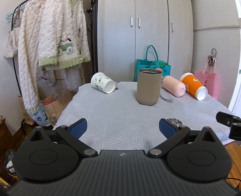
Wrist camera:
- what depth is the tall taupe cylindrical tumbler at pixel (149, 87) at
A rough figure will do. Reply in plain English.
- It's 13 in away.
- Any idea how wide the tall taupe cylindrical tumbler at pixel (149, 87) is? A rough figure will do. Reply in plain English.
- I'd estimate 3 in.
